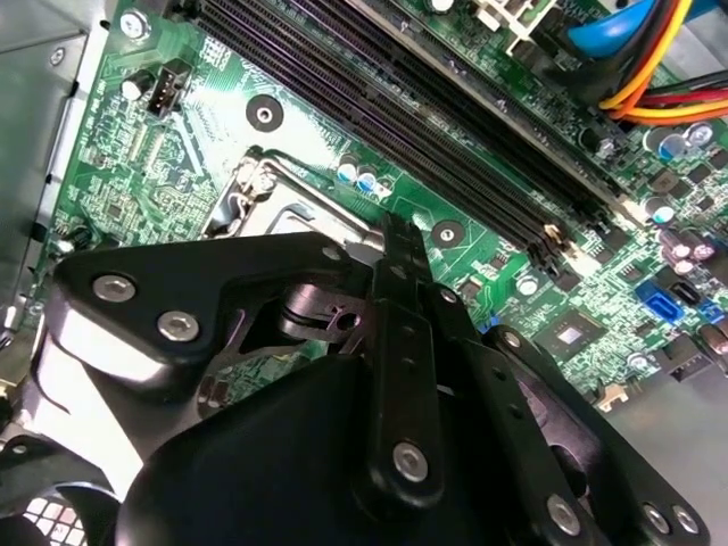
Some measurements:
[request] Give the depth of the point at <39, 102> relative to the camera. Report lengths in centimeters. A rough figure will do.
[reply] About 14 centimeters.
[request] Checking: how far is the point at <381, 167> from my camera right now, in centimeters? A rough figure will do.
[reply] About 15 centimeters.
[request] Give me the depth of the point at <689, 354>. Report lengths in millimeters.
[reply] About 177 millimeters.
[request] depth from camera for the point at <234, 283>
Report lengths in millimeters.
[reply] About 87 millimeters.
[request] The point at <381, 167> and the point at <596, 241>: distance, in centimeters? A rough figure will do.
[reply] About 8 centimeters.
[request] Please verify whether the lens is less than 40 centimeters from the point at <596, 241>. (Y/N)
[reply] Y.
